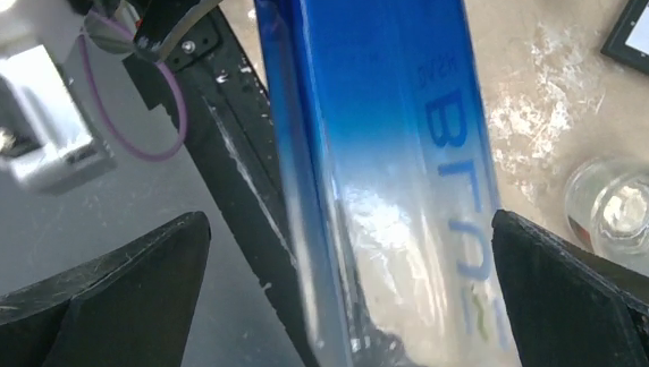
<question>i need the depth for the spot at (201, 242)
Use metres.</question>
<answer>approximately 0.142 m</answer>
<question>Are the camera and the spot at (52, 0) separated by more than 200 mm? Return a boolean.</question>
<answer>false</answer>
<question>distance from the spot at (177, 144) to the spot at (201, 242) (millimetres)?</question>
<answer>approximately 438 mm</answer>
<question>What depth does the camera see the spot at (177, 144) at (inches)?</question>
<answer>approximately 21.9 in</answer>
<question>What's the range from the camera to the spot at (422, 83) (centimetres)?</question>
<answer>approximately 13.6 cm</answer>
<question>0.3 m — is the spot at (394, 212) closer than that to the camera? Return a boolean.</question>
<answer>true</answer>
